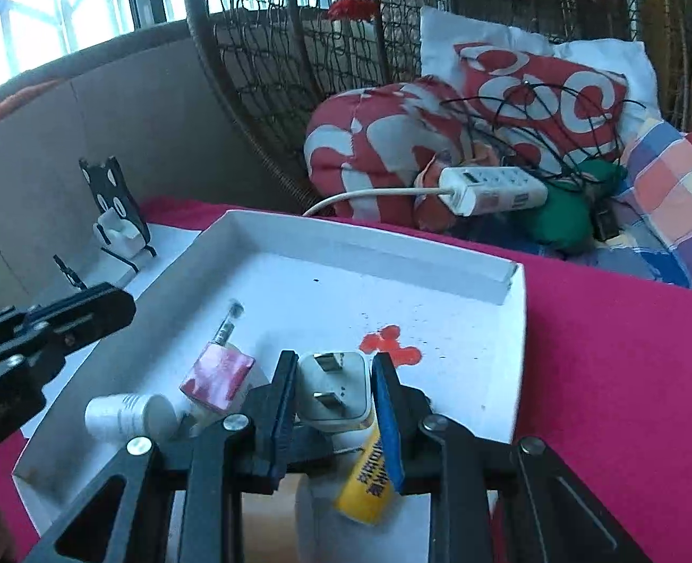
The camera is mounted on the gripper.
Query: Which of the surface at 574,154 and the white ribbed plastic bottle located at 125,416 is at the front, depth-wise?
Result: The white ribbed plastic bottle located at 125,416
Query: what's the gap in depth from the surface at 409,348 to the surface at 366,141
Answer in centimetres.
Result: Roughly 10.0 centimeters
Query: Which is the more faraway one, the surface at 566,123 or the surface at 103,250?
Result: The surface at 566,123
